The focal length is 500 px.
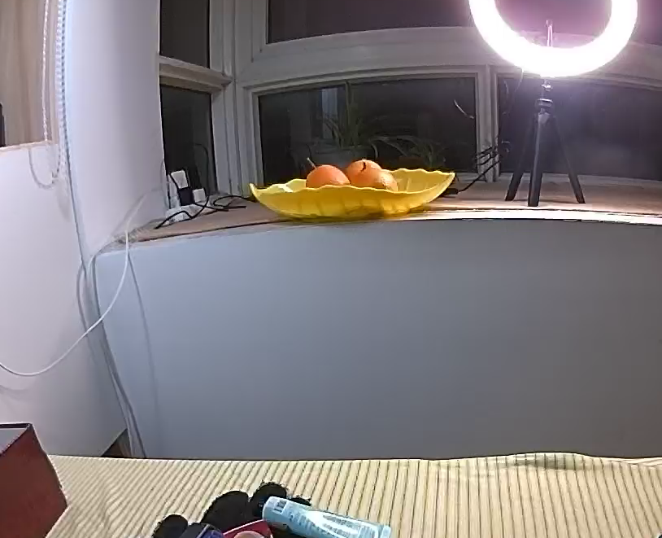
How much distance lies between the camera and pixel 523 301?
2.123 ft

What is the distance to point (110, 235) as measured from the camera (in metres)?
0.829

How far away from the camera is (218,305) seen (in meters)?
0.741

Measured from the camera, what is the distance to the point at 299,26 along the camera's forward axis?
1.339 m

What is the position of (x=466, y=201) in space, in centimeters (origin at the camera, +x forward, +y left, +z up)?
(75.7, -20.4, 10.9)

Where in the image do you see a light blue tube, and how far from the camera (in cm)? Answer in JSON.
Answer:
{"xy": [327, 525], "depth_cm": 34.6}

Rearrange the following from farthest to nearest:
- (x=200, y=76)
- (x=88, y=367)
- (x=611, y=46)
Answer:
(x=200, y=76) > (x=88, y=367) > (x=611, y=46)

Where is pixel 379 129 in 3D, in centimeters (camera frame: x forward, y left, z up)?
(132.7, -11.6, 38.2)

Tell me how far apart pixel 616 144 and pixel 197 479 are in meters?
1.343

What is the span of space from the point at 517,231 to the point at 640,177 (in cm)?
90.8

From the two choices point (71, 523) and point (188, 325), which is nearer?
point (71, 523)

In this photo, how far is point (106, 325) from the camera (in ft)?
2.596

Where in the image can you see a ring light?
(552,2)

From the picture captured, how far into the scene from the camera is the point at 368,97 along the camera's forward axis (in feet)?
4.445

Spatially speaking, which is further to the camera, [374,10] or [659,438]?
[374,10]

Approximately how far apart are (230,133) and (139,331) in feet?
2.563

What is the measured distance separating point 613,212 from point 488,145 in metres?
0.698

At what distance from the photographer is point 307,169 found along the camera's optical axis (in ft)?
4.729

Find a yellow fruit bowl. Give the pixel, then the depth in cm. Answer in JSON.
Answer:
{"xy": [351, 195], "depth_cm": 65.2}

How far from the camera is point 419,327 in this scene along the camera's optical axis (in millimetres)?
685
